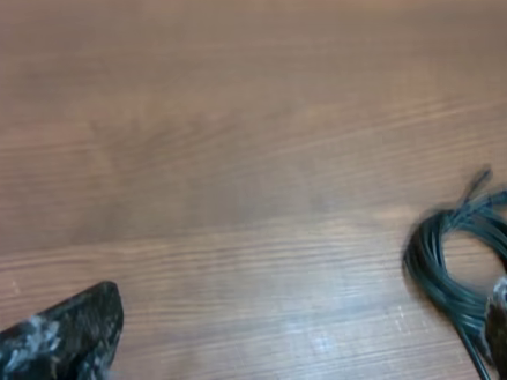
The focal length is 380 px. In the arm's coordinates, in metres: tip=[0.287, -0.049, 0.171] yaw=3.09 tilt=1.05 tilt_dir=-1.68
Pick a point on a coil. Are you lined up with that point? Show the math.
Coil: pixel (472, 254)
Spot straight below the gripper: (278, 378)
Gap right in the image: about 0.154 m
Gap up in the image: about 0.093 m
Image right, in the arm's axes = (cos(yaw), sin(yaw)) = (cos(3.09), sin(3.09)) = (-0.999, 0.052)
Image up, in the arm's axes = (-sin(yaw), cos(yaw)) = (-0.052, -0.999)
Move = gap right * image right + gap up * image up = 0.154 * (-0.999, 0.052) + 0.093 * (-0.052, -0.999) = (-0.159, -0.085) m
Target = tip + move = (0.287, -0.049) + (-0.159, -0.085) = (0.128, -0.134) m
Distance to move = sqrt((-0.159)^2 + (-0.085)^2) = 0.180 m
Lined up (within 0.02 m)? 0.180 >= 0.02, so no
